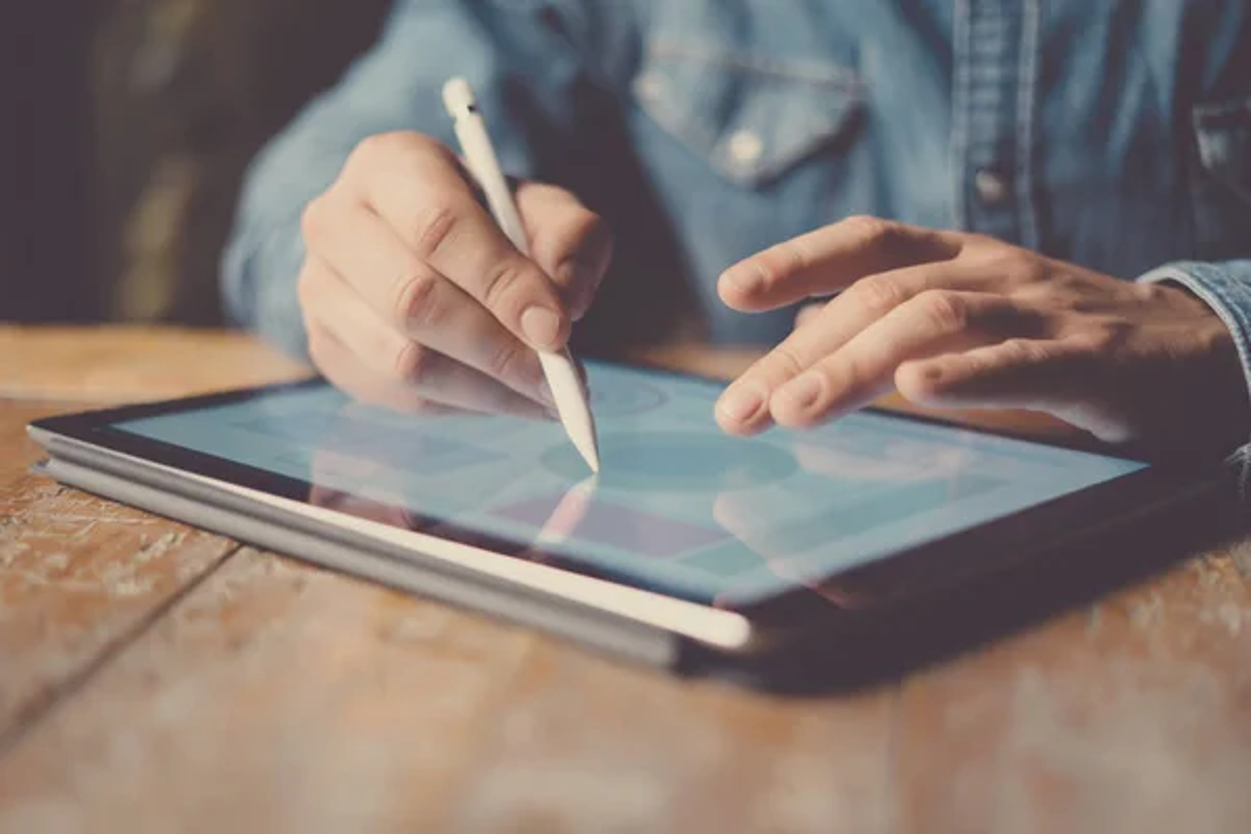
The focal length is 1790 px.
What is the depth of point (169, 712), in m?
0.414
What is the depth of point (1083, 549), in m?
0.474
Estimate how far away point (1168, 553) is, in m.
0.492
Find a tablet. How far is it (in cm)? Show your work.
Pixel: (618, 522)
Endpoints: (51, 472), (1193, 488)
Apparent span = √((1193 - 51)² + (488 - 472)²) = 1142 px
True span ≈ 32.2 cm
Distance from the camera = focal length · true span / apparent span = 1790 · 32.2 / 1142 = 50.5 cm
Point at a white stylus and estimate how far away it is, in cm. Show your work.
Pixel: (516, 232)
Endpoints: (457, 78), (595, 470)
Apparent span = √((595 - 457)² + (470 - 78)²) = 416 px
True span ≈ 14.1 cm
Distance from the camera = focal length · true span / apparent span = 1790 · 14.1 / 416 = 60.7 cm
